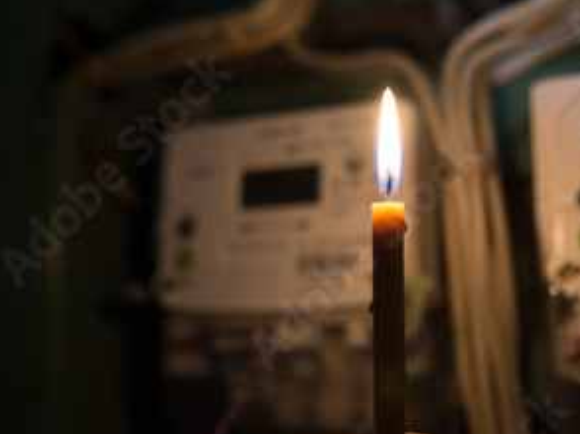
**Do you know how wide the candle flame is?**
0.7 cm.

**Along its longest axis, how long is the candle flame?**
2.8 cm.

